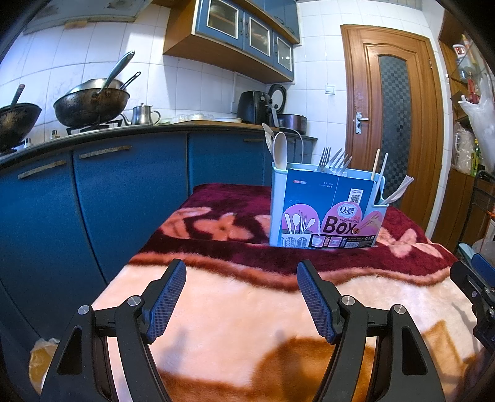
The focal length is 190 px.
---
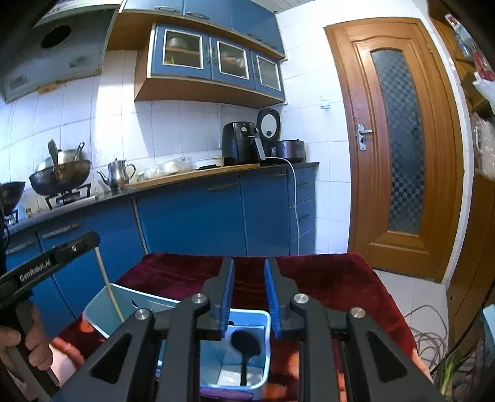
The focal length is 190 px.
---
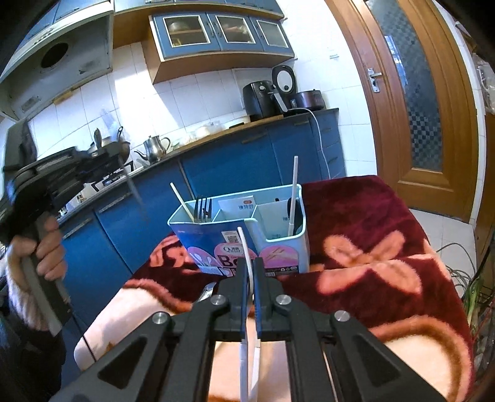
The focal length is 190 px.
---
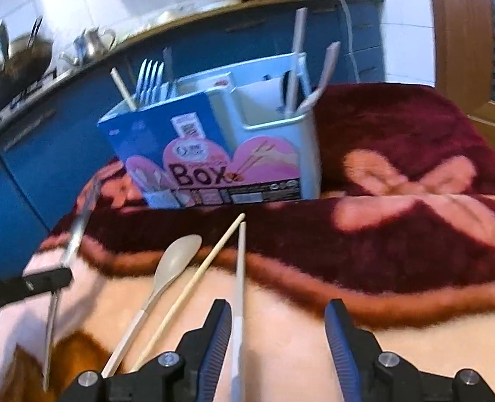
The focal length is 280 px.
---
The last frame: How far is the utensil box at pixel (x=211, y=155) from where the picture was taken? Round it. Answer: The depth is 22 cm.
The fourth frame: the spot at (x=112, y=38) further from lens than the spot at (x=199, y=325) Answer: yes
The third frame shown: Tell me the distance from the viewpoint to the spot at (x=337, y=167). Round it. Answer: That's 134 cm.
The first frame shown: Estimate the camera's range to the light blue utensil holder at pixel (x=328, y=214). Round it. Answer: It's 23 cm away.
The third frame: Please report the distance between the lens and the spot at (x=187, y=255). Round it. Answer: I'd estimate 39 cm.
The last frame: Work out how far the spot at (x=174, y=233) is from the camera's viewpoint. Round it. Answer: The camera is 25 cm from the spot at (x=174, y=233).
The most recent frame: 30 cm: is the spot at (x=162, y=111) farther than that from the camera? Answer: no
